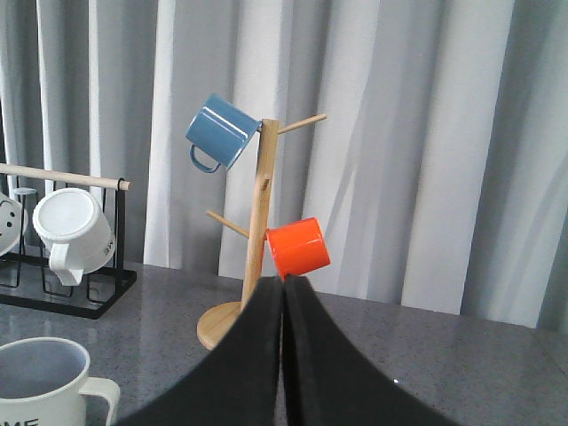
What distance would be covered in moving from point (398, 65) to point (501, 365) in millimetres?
438

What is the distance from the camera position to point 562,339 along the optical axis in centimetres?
68.0

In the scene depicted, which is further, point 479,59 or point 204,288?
point 204,288

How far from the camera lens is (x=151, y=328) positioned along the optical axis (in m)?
0.583

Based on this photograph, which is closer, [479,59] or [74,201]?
[74,201]

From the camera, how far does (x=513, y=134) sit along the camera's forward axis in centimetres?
64.9

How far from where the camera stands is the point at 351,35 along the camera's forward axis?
2.061ft

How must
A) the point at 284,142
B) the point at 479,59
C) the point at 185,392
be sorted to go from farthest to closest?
the point at 284,142 → the point at 479,59 → the point at 185,392

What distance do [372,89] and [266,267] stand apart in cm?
34.3

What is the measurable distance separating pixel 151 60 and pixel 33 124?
0.794 feet

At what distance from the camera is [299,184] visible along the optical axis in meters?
0.733

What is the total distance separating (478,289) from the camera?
715 millimetres

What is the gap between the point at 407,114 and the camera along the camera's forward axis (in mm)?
669

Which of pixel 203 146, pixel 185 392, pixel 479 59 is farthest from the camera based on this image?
pixel 479 59

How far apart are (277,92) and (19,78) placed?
0.438m

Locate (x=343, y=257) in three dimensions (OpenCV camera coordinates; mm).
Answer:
(102, 90, 716)

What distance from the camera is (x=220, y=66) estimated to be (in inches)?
28.01

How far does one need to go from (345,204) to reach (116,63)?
432 mm

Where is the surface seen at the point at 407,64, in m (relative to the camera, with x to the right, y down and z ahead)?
(0.186, -0.203, 0.645)

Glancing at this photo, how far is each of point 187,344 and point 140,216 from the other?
1.043 ft

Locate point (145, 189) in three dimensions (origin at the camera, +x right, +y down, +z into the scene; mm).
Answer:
(-242, -24, 785)

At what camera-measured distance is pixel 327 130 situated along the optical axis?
674 millimetres

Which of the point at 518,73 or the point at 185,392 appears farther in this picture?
the point at 518,73
